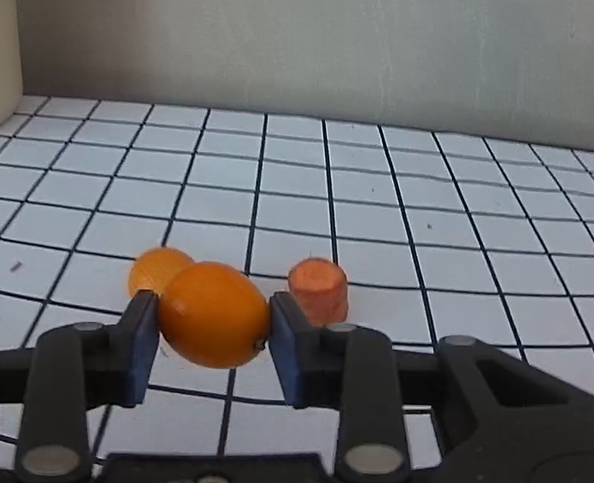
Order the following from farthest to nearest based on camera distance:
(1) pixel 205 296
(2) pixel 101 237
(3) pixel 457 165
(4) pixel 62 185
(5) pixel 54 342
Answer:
(3) pixel 457 165 > (4) pixel 62 185 > (2) pixel 101 237 > (1) pixel 205 296 > (5) pixel 54 342

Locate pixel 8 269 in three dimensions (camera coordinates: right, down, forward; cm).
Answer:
(-14.8, 1.8, 25.7)

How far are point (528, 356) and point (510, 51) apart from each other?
29.6cm

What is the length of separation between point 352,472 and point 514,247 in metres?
0.30

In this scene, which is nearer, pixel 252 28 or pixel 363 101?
pixel 252 28

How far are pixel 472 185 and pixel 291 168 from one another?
0.13 m

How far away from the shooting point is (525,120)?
474 millimetres

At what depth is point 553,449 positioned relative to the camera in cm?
6.2

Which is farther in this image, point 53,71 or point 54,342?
point 53,71

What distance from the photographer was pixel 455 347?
0.306ft

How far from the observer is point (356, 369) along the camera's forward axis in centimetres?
8.7

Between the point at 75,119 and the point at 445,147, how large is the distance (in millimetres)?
297

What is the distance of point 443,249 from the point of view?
1.049ft

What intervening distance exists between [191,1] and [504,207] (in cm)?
29.5

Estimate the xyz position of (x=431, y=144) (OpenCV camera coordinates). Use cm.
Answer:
(11.0, -7.5, 43.1)

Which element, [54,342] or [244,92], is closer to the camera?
[54,342]

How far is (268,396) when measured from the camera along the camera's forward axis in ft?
0.73

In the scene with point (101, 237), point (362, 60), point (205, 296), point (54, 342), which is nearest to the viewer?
point (54, 342)

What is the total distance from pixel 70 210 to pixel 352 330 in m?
0.25

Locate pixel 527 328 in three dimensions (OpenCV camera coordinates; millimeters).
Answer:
(122, 48, 271)

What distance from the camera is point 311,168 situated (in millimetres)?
378

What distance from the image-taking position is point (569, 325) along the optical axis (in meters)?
0.27

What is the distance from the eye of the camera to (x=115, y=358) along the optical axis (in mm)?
95
